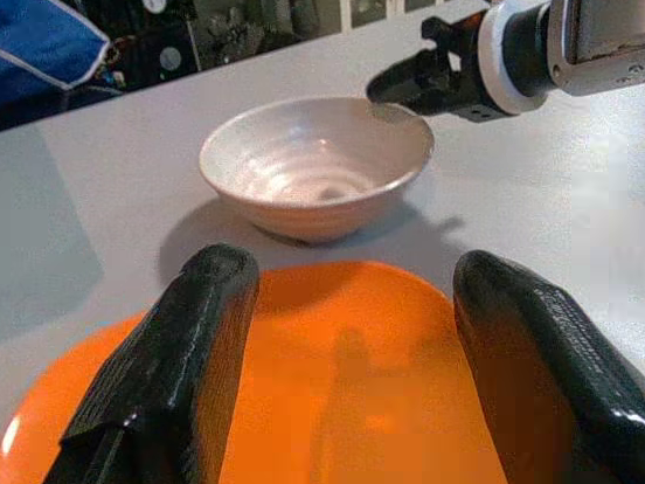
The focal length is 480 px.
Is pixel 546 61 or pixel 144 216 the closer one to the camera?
pixel 546 61

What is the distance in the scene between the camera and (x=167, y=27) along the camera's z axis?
875 mm

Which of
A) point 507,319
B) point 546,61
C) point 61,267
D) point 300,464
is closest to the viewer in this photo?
point 507,319

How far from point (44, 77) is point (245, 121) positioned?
44.2 centimetres

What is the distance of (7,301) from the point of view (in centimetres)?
29.7

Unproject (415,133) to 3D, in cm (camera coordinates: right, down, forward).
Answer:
(6.1, -7.1, 31.1)

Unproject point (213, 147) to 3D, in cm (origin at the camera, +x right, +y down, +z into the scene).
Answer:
(-7.5, -6.4, 32.2)

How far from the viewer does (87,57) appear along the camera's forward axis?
0.654m

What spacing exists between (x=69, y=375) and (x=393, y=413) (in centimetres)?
15.2

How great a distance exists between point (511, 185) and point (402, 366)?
185mm

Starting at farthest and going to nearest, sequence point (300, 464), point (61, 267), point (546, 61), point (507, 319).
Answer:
point (61, 267) → point (546, 61) → point (300, 464) → point (507, 319)

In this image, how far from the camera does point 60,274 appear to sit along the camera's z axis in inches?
12.34

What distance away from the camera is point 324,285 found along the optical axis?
10.09 inches

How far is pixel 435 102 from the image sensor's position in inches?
11.37

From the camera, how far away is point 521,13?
0.810 feet

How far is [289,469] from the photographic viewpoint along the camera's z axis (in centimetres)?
19.1

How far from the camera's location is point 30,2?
2.008 feet

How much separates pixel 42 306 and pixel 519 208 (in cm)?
31.2

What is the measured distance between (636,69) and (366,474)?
210 mm

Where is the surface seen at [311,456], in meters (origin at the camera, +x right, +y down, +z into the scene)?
(-0.005, 0.087, 0.194)

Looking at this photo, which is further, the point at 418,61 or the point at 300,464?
the point at 418,61

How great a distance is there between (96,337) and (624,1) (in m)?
0.287

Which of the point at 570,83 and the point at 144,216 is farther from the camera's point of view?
the point at 144,216
